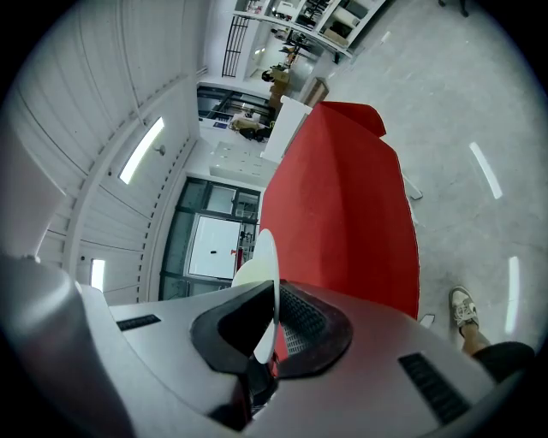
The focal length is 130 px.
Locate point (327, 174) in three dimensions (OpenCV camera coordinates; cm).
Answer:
(6.2, -6.3, 16.3)

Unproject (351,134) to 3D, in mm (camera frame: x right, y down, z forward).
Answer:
(121, -151, 183)

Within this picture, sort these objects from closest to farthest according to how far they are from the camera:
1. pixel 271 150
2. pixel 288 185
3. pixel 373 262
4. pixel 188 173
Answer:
pixel 373 262, pixel 288 185, pixel 271 150, pixel 188 173

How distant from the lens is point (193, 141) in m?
2.310

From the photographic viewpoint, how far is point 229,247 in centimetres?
194.0

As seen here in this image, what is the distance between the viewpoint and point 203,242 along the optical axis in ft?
5.964

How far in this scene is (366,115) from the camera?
0.729ft

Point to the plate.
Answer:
(269, 253)

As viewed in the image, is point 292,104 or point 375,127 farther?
point 292,104

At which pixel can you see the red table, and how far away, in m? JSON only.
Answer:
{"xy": [342, 222], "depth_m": 0.130}

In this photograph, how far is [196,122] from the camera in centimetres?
202.8

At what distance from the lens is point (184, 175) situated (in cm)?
226.7

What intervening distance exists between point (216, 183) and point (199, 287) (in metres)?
2.161

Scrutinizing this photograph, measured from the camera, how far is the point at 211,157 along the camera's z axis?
6.901 feet

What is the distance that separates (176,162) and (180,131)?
2.039 feet

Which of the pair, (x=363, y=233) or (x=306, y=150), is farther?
(x=306, y=150)

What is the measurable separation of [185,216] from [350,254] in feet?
9.761

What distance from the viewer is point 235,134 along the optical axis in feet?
8.984

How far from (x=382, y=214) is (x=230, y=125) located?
3.559m
